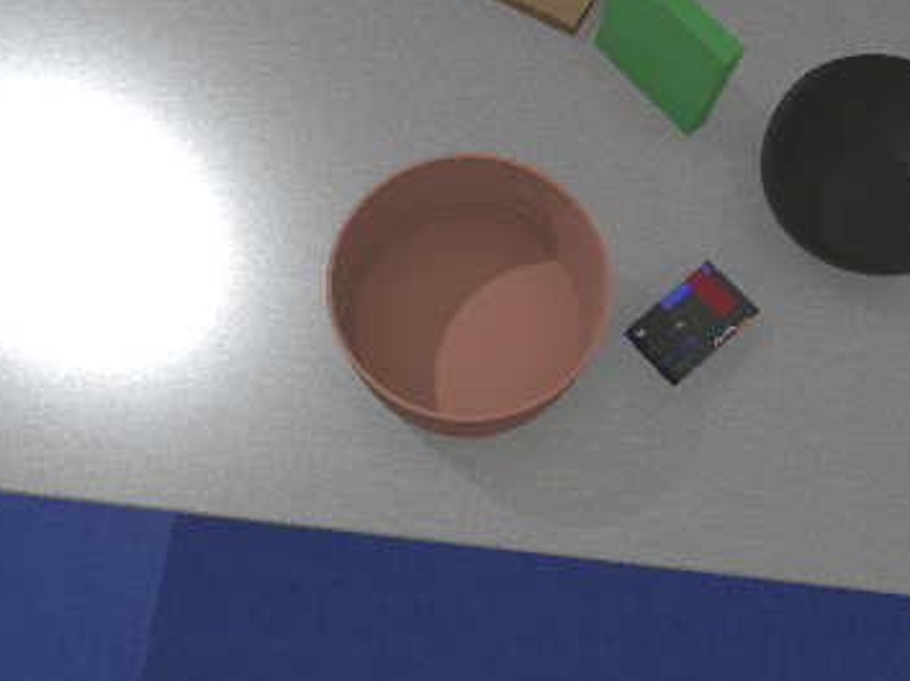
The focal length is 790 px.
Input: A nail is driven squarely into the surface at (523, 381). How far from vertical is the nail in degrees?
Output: approximately 0°
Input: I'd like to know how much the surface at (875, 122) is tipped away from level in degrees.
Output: approximately 44°
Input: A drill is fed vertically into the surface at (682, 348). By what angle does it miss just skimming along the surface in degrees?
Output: approximately 90°
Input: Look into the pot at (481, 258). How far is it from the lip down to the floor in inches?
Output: approximately 3.5 inches
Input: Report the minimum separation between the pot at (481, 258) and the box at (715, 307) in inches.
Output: approximately 1.1 inches
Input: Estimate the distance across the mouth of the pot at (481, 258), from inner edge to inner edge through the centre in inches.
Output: approximately 7.1 inches
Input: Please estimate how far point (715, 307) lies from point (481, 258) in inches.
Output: approximately 7.1 inches
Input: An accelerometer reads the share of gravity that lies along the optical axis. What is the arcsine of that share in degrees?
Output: approximately 74°
